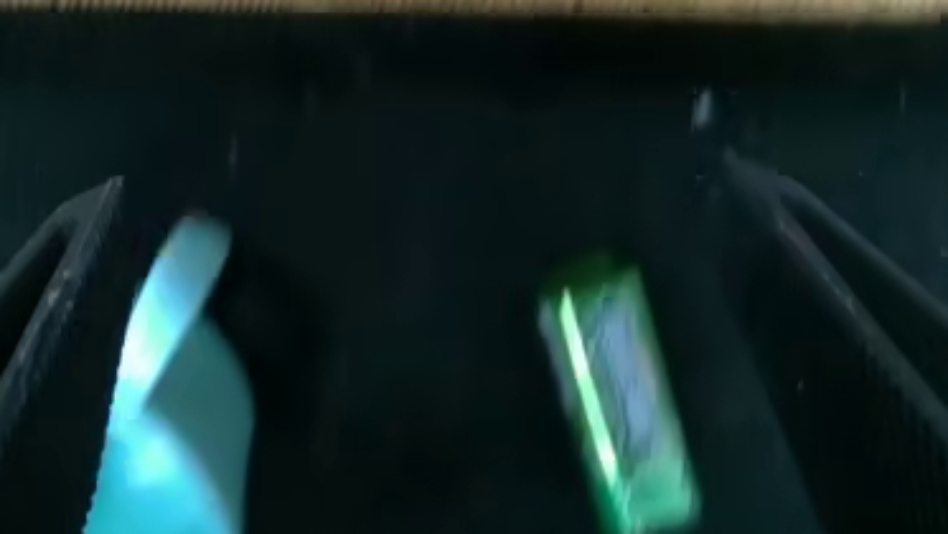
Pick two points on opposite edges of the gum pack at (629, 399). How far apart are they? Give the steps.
Physical size ≈ 3.1 cm
Edges: (568, 416), (669, 389)
Apparent size = √((669 - 568)² + (416 - 389)²) = 105 px
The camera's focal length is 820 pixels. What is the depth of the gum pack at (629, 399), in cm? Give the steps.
Distance = focal length · physical size / apparent size = 820 · 3.1 / 105 = 24.2 cm
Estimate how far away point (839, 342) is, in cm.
9.0
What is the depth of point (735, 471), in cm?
26.9
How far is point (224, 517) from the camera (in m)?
0.16
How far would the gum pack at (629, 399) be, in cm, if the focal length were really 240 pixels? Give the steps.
Distance = focal length · physical size / apparent size = 240 · 3.1 / 105 = 7.1 cm
